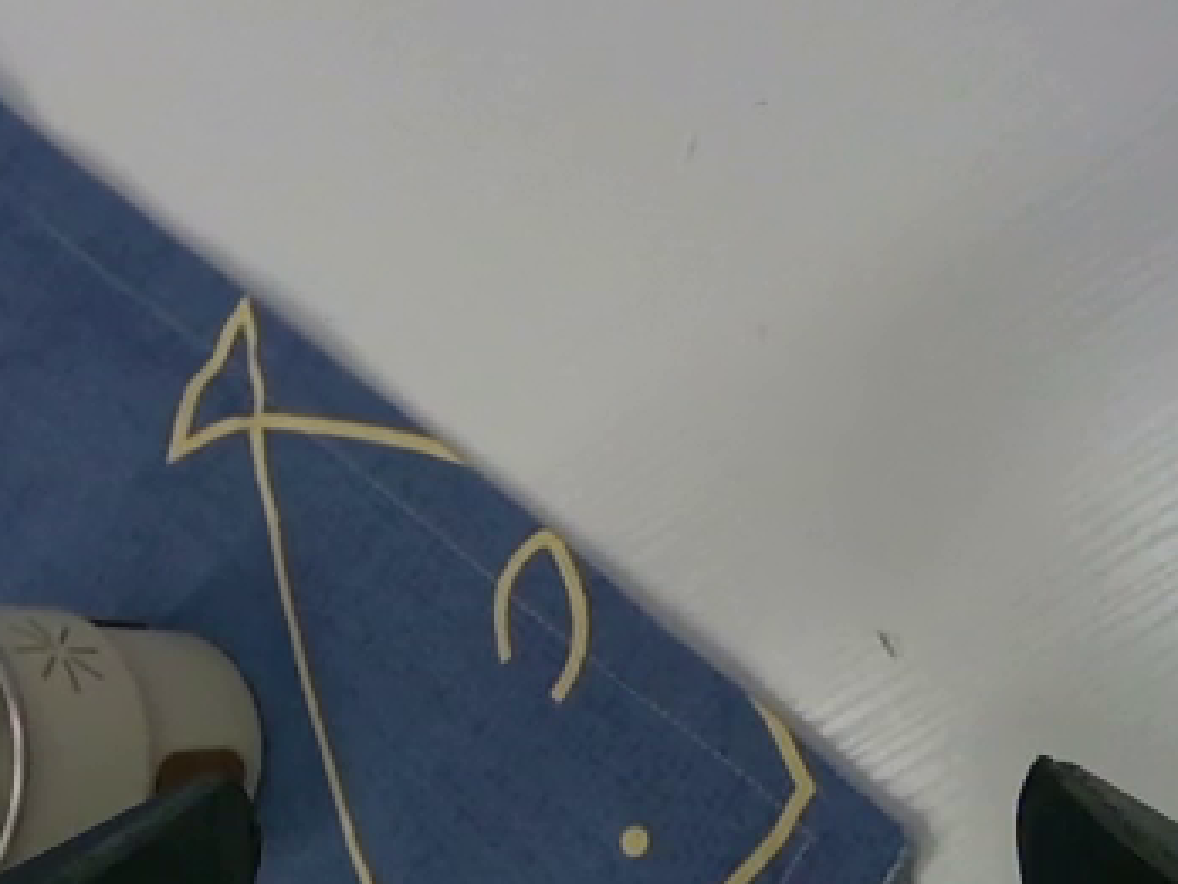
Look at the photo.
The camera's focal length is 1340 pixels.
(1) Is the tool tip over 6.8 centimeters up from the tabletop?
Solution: Yep.
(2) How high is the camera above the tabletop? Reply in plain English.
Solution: It's 27.7 centimeters up.
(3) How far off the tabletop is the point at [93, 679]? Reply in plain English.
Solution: Its height is 5.8 centimeters.
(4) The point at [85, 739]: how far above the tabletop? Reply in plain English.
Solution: Its height is 6.4 centimeters.
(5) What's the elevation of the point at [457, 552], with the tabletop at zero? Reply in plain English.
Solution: Its height is 0.0 centimeters.
